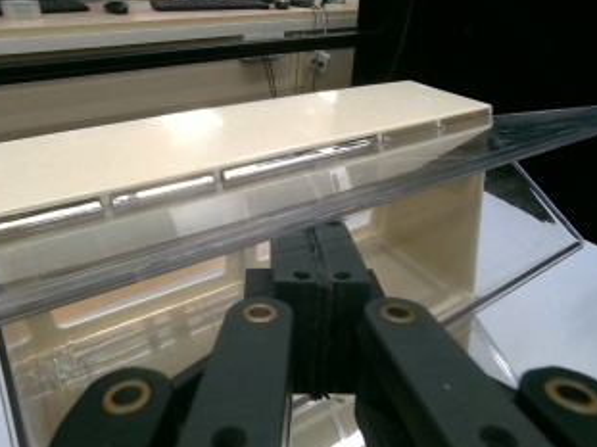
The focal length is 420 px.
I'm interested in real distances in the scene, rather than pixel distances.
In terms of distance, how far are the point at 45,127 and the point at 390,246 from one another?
3.967 feet

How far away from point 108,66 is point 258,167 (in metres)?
0.94

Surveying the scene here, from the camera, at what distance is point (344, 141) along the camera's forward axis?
19.9 cm

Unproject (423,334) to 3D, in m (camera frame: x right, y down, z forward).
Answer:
(0.020, 0.018, 0.068)

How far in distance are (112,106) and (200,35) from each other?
0.35 metres

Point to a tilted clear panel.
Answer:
(477,152)

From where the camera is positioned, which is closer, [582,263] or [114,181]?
[114,181]

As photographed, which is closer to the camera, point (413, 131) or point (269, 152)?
point (269, 152)

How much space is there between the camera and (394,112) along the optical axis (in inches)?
9.20

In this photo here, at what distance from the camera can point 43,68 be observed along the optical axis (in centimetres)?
86.2

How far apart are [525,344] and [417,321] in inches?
17.20

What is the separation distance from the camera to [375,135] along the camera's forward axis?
209mm

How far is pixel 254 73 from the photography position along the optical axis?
141.7cm

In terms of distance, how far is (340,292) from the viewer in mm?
82

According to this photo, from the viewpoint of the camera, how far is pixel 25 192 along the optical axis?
13.3 cm

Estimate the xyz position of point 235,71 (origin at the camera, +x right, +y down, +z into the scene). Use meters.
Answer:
(-0.213, -0.507, 1.376)

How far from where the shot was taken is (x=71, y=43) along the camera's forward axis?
1085 mm

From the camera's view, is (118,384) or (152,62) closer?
(118,384)
